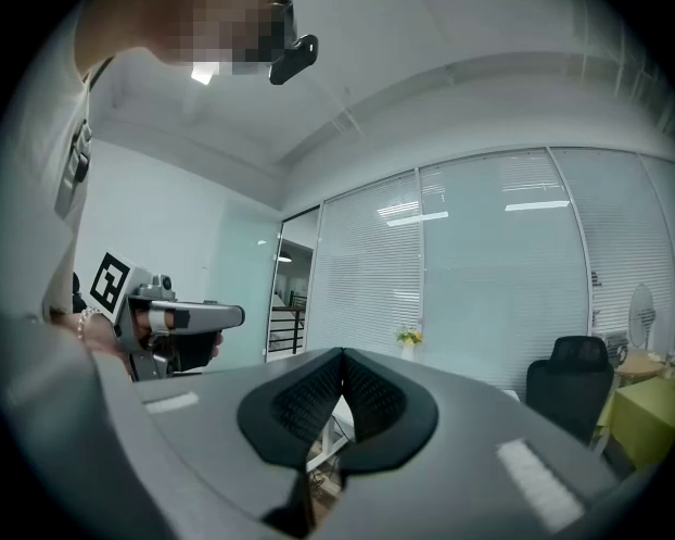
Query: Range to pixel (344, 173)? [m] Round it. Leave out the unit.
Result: 1.79
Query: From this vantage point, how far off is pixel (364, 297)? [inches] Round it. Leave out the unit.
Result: 52
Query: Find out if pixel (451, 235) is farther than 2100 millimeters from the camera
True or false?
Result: false
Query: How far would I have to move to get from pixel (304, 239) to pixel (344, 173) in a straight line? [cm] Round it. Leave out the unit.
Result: 131
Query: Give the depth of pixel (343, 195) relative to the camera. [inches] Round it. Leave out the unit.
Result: 69
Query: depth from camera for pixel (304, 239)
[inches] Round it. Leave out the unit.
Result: 108
